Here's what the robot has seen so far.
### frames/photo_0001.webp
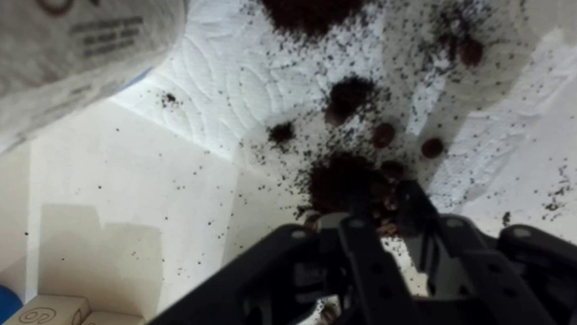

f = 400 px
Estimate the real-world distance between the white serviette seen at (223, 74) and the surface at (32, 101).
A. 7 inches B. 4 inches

B. 4 inches

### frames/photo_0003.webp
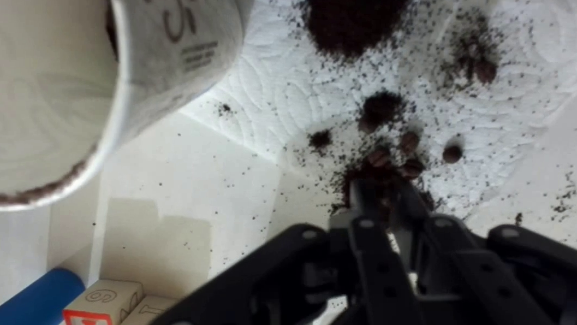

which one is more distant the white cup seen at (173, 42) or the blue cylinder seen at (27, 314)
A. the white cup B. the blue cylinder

B. the blue cylinder

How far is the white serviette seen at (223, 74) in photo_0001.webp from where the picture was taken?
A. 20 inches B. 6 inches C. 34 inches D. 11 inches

B. 6 inches

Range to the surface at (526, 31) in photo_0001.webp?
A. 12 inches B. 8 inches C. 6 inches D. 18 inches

C. 6 inches

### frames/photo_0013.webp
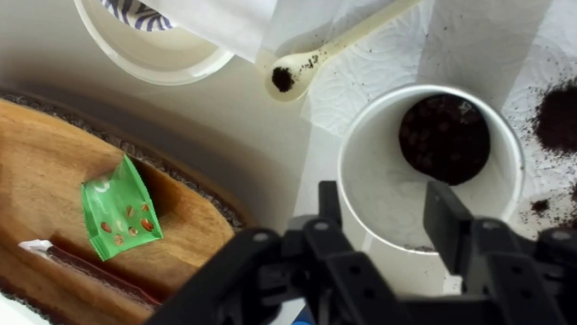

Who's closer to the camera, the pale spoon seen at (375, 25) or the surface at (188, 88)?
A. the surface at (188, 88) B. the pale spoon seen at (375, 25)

B. the pale spoon seen at (375, 25)

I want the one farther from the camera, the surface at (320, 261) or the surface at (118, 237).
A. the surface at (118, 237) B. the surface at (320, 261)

A. the surface at (118, 237)

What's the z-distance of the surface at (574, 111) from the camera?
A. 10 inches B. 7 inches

A. 10 inches

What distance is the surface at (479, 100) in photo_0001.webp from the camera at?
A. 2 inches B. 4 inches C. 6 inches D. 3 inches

C. 6 inches

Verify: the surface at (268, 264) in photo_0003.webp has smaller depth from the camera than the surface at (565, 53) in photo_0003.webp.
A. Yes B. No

A. Yes

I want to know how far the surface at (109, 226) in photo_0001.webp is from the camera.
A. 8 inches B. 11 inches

A. 8 inches

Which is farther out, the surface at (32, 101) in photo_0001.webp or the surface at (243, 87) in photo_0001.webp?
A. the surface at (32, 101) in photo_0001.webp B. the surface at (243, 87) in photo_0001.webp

B. the surface at (243, 87) in photo_0001.webp

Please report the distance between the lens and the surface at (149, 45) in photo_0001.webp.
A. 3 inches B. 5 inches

B. 5 inches

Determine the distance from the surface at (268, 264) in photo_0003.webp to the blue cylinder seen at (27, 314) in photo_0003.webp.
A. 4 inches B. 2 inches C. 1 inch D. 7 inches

D. 7 inches

